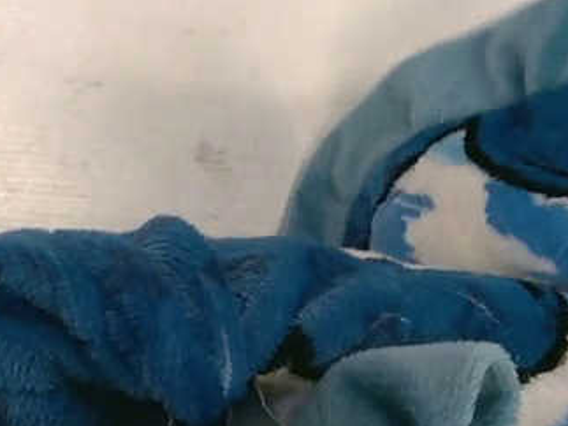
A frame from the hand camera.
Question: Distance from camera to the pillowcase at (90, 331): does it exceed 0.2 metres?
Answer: no

